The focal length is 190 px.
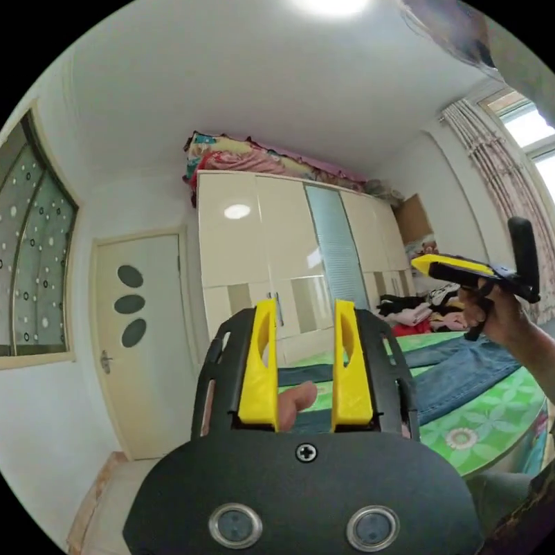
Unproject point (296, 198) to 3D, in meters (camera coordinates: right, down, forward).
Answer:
(0.173, -0.780, 1.839)

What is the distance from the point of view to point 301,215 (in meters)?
1.801

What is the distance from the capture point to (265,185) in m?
1.758

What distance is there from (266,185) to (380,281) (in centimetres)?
155.7

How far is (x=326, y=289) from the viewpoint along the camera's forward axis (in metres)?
1.675

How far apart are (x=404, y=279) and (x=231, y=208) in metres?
2.160

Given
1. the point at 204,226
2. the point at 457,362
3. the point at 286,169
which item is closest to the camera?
the point at 457,362

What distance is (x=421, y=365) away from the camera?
0.627 metres

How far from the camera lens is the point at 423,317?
1.507 m

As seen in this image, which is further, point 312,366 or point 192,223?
point 192,223

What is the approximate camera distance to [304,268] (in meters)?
1.652

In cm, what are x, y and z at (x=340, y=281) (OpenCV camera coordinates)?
(58.9, 2.9, 175.7)

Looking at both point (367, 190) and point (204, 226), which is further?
point (367, 190)

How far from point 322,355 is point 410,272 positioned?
6.220 feet

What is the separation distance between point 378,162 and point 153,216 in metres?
3.260

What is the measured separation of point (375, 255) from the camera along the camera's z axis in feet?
6.700

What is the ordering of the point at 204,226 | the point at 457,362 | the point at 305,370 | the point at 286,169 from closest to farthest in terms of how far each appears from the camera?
the point at 457,362
the point at 305,370
the point at 204,226
the point at 286,169

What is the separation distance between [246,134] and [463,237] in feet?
9.543

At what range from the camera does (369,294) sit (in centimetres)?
185.1

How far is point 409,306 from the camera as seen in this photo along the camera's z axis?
151.2cm

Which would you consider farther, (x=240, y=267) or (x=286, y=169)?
(x=286, y=169)

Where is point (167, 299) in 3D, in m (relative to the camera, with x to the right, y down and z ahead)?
(-1.148, 0.194, 1.847)

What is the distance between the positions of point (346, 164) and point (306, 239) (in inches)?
72.64
